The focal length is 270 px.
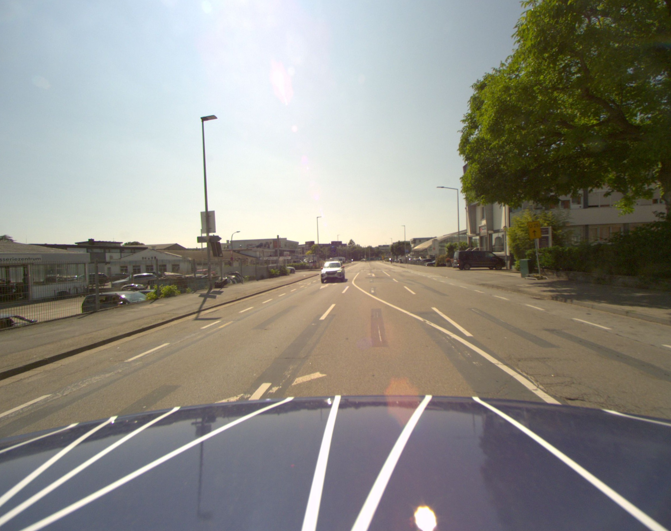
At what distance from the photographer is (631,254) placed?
9.35m

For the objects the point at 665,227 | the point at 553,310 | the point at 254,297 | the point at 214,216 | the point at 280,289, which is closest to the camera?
the point at 553,310

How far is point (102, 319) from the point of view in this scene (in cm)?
819

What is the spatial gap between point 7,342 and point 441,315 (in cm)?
1030

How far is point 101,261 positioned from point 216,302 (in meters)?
73.1

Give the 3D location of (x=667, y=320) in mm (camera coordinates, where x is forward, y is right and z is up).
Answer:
(6045, 7558, -1243)

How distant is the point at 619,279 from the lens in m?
9.88

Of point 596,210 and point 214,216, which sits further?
point 596,210

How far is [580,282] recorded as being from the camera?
11.7 meters

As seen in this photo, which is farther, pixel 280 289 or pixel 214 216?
pixel 280 289

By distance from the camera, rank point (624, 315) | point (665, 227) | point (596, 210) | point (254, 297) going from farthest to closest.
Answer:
point (596, 210) > point (254, 297) > point (665, 227) > point (624, 315)

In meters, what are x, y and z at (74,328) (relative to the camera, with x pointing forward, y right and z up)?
(7.19, -6.89, -1.65)

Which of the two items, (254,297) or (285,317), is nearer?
(285,317)

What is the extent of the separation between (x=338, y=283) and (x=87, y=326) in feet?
42.7

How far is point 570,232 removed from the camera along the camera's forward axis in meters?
21.7

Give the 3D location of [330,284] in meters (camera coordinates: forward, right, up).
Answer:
(17.91, -0.33, -1.30)

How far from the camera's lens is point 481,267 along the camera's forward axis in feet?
86.8

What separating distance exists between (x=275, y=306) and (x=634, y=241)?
13.2 m

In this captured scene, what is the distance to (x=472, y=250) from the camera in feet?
121

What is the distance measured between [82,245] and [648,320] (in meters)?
83.0

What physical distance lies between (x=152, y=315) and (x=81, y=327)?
1781 millimetres

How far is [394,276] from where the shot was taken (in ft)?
75.2

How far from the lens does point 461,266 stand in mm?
26800
